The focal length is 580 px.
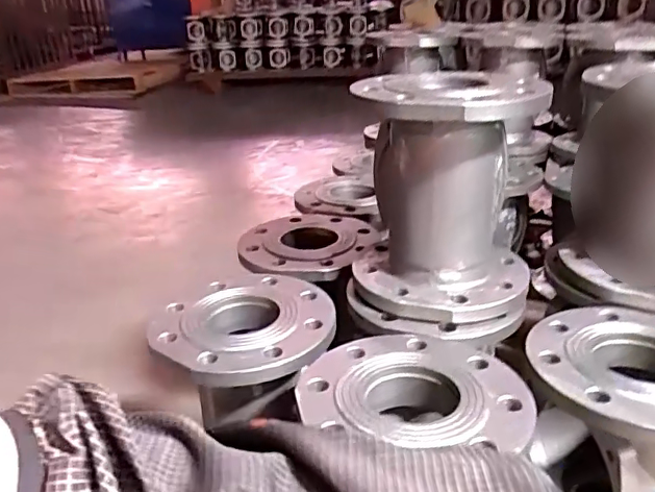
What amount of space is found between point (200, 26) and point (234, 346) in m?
2.50

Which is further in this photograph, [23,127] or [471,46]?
[23,127]

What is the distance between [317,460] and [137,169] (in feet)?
7.14

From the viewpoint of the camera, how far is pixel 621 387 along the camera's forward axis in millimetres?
484

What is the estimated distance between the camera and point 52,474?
204 mm

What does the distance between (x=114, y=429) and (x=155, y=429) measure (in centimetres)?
3.4

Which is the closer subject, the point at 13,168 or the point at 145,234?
the point at 145,234

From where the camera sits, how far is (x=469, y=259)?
23.95 inches

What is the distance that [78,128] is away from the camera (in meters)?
2.66

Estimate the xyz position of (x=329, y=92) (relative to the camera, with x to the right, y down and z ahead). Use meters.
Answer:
(0.009, -0.687, 2.605)

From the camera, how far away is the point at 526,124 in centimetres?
113.5

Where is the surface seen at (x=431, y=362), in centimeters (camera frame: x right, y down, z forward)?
(9.5, 10.6, 53.0)

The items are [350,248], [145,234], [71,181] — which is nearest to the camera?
[350,248]

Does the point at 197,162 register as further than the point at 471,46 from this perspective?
Yes

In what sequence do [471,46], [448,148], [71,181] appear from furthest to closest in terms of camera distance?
[71,181] > [471,46] > [448,148]

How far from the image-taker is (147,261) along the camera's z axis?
1806mm

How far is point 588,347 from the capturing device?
0.55m

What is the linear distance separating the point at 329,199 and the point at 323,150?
1397 mm

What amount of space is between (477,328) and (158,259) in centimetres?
139.4

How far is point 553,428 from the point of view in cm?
62.4

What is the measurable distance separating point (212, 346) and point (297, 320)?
0.302 feet

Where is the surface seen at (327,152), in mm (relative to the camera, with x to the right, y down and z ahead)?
(0, -358, 2238)

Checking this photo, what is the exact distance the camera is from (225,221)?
194.0 centimetres
